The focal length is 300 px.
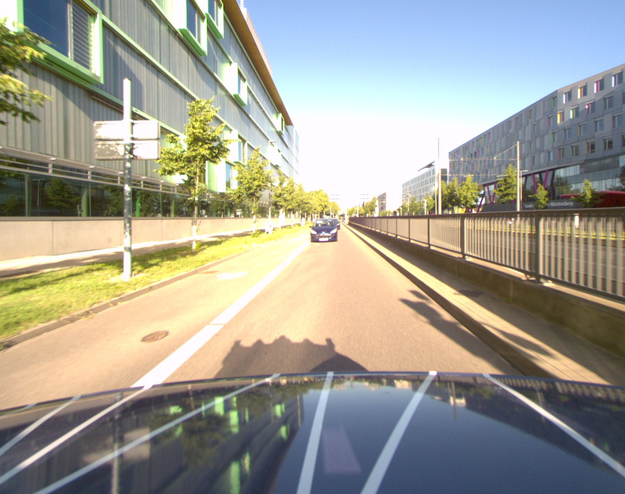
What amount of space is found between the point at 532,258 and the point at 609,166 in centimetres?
6698

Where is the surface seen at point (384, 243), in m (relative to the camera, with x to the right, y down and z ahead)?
(3.91, -0.21, 16.20)

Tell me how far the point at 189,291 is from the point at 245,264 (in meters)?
4.15

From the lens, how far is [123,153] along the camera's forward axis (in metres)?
8.21

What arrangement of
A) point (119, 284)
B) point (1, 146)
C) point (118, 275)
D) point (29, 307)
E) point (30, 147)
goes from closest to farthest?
1. point (29, 307)
2. point (119, 284)
3. point (118, 275)
4. point (1, 146)
5. point (30, 147)

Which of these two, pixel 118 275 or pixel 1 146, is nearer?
pixel 118 275

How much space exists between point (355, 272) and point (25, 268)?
401 inches

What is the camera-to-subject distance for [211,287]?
8009 millimetres

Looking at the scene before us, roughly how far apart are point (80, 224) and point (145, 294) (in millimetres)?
9313

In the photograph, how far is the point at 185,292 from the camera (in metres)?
7.69

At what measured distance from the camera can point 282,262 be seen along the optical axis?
12.0 m

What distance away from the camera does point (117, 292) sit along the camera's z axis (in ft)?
24.2

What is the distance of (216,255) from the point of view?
13482 mm

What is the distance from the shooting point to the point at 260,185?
2179 cm

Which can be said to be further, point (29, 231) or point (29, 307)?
point (29, 231)

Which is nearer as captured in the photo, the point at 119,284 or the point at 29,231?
the point at 119,284

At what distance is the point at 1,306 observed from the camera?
6424mm

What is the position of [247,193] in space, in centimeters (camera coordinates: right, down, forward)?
(-492, -416, 2336)

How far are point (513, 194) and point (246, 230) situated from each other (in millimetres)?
54954

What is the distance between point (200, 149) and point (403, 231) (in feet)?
30.8

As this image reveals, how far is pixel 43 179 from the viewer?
39.7 ft

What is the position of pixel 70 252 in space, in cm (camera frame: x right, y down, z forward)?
(-1007, 16, 1341)

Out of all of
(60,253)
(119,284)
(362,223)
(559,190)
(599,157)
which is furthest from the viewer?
(559,190)
